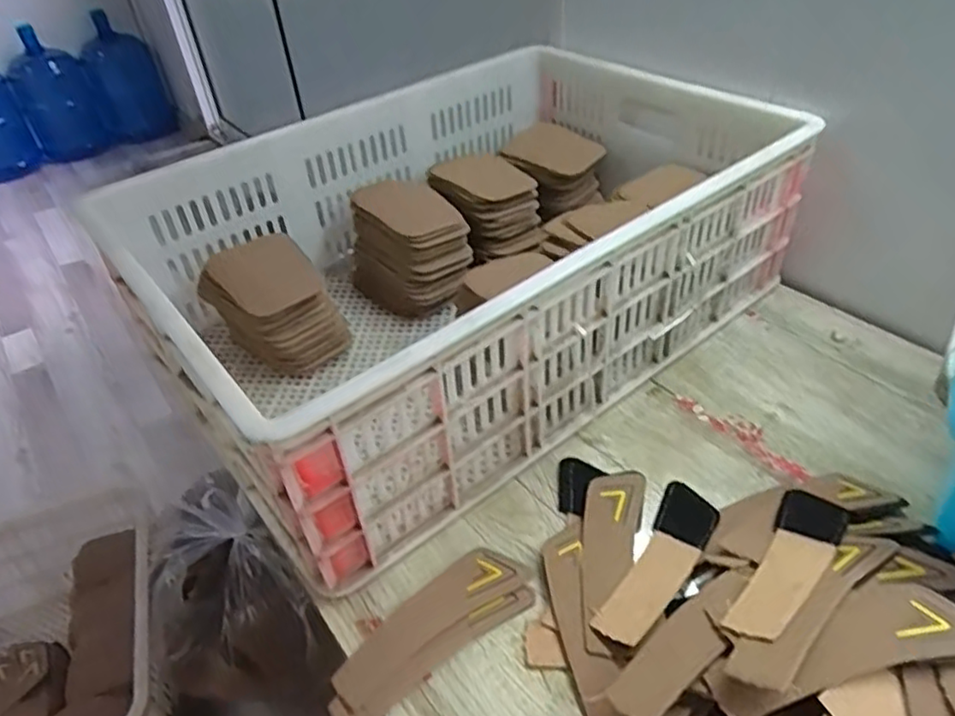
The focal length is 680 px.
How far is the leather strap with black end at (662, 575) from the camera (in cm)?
49.8
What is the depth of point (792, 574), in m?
0.450
